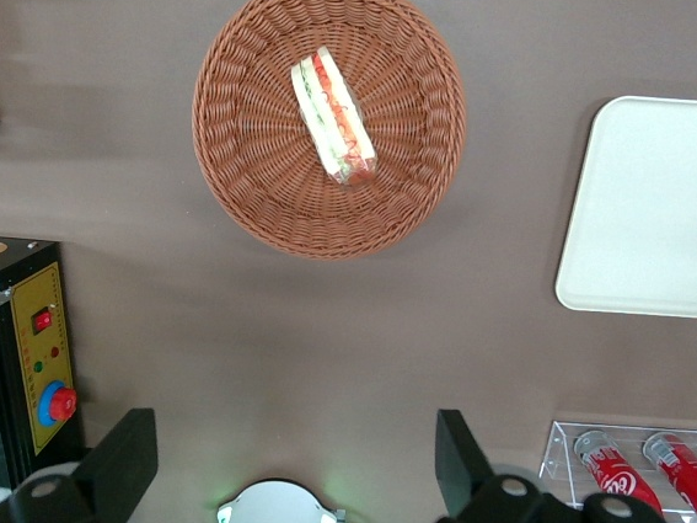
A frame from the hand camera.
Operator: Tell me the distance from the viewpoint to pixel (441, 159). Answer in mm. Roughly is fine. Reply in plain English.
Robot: It's 529 millimetres away.
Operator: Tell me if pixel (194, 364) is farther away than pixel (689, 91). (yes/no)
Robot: yes
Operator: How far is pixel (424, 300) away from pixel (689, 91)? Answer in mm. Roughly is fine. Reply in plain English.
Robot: Looks like 385 millimetres.
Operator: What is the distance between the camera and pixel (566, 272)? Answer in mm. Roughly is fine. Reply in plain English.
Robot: Roughly 618 millimetres.
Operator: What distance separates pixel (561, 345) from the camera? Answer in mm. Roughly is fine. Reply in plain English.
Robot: Maybe 655 millimetres.
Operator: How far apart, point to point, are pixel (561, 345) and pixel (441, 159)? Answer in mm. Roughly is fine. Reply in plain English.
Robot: Approximately 319 millimetres.
